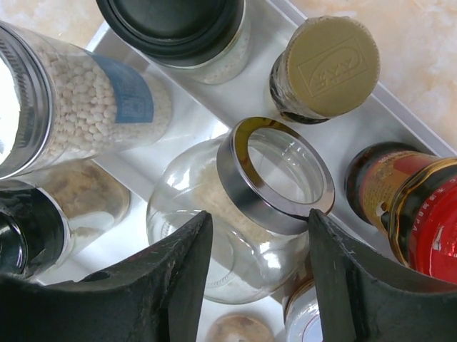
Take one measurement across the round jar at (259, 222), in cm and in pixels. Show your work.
Actual size ≈ 8.9 cm
Opposite edges: (186, 151), (301, 263)
Size in pixels = sqrt((301 - 186)^2 + (263 - 151)^2) = 161 px
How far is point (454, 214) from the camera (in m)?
0.117
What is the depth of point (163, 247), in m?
0.096
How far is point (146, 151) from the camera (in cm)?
25.1
